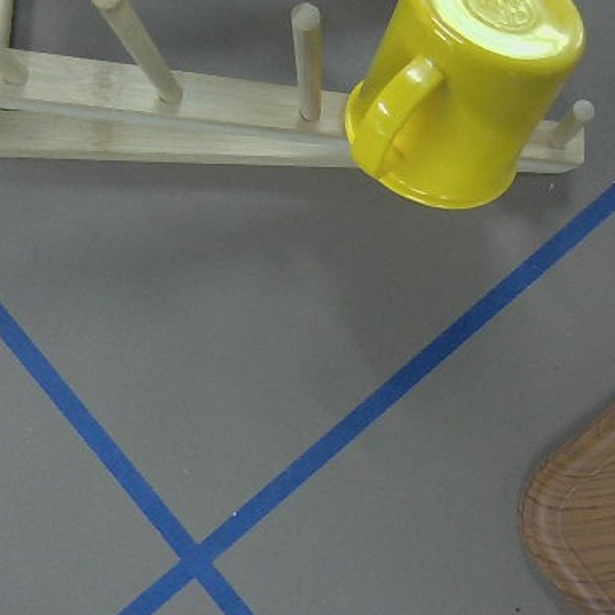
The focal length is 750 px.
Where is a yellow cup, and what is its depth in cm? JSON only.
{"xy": [482, 47], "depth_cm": 24.1}
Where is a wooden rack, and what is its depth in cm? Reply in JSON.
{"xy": [53, 106], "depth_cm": 28.7}
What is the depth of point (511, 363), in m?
0.34
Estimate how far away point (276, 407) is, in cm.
34.4
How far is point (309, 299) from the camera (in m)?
0.35
